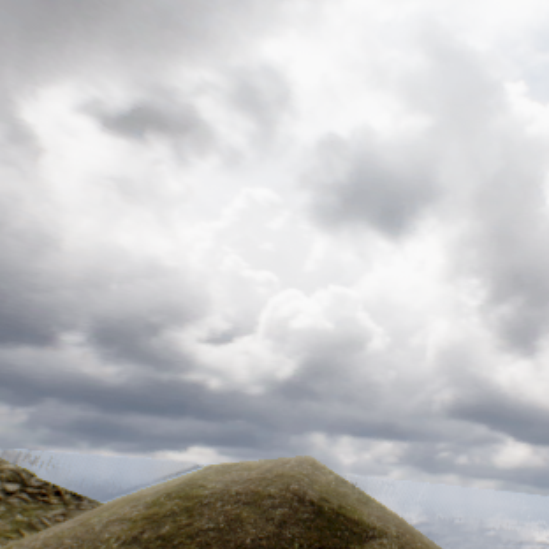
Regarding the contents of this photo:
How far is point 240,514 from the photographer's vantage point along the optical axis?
32.3 ft

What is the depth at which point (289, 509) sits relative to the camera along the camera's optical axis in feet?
32.4

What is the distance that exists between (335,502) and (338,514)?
36 cm

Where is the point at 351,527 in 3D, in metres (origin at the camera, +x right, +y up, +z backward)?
(1.43, -4.55, -9.68)

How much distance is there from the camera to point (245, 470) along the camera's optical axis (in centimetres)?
1195

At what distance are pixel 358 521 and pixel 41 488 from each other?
30.5 meters

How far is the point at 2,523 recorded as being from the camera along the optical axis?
31633 millimetres

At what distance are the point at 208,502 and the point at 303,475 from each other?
1.91 meters

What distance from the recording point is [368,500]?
1164 centimetres

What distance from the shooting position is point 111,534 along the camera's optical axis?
392 inches

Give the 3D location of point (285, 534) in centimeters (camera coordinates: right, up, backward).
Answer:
(29, -438, -929)

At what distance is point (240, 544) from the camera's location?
9.09m

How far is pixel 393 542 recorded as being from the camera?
9.39 m

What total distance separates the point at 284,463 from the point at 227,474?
46.4 inches

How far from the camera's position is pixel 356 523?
9784 mm

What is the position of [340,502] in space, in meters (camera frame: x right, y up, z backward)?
(1.34, -4.41, -10.43)
